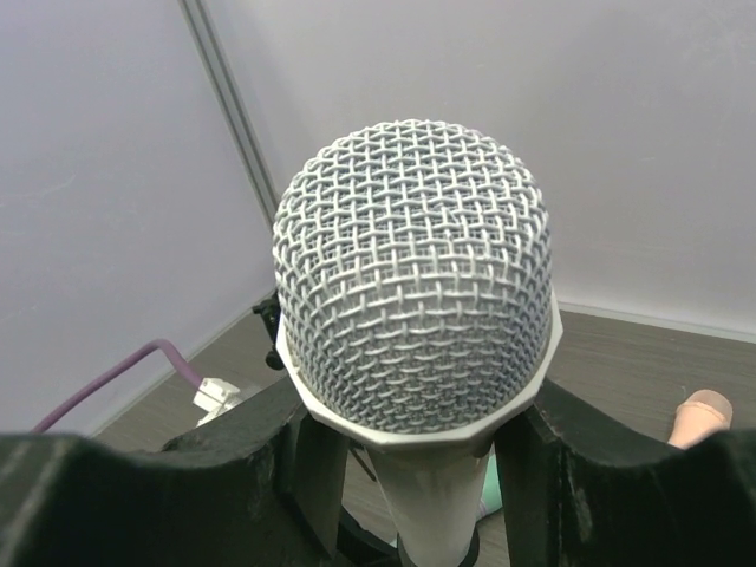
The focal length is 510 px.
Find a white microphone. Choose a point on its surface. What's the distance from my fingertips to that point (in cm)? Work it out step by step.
Where the fingertips would meet: at (421, 352), depth ≈ 14.9 cm
White microphone: at (422, 330), depth ≈ 7.3 cm
Forward = object depth - fingertip depth = 7.3 - 14.9 = -7.6 cm
Right of the fingertips ≈ 0.2 cm
Down from the fingertips ≈ -1.2 cm
Straight-line distance = √(forward² + right² + down²) = √((-7.6)² + 0.2² + (-1.2)²) = 7.7 cm
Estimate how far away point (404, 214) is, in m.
0.075
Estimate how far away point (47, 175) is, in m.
0.675
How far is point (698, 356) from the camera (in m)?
0.598
